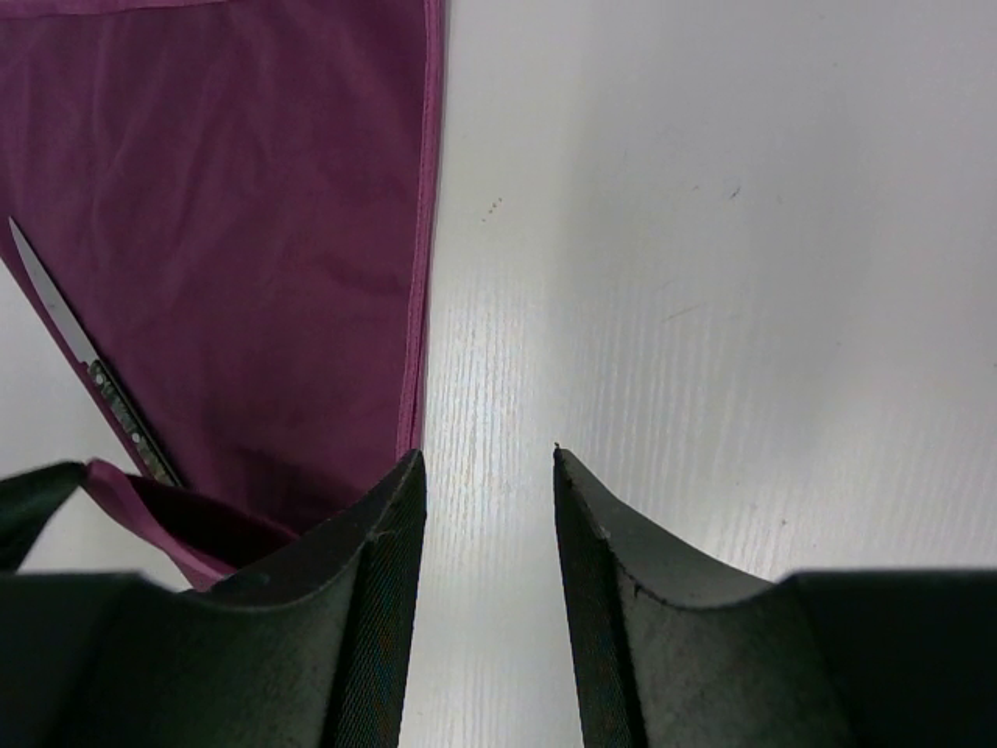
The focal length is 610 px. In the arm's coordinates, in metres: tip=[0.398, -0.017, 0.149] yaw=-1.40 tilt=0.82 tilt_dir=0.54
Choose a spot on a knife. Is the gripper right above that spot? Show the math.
Knife: at (109, 385)
Going straight down, the gripper lands at: (600, 388)
Error right in the image ≈ -0.320 m
Error up in the image ≈ -0.013 m
Image right, in the arm's axes = (cos(yaw), sin(yaw)) = (cos(-1.40), sin(-1.40)) = (0.170, -0.985)
Image up, in the arm's axes = (-sin(yaw), cos(yaw)) = (0.985, 0.170)
Move = error right × image right + error up × image up = -0.320 × (0.170, -0.985) + (-0.013) × (0.985, 0.170) = (-0.067, 0.313) m
Target = tip + move = (0.398, -0.017) + (-0.067, 0.313) = (0.331, 0.296) m
Distance to move = √((-0.067)² + 0.313²) = 0.320 m
Lined up (within 0.02 m)? 0.320 ≥ 0.02, so no
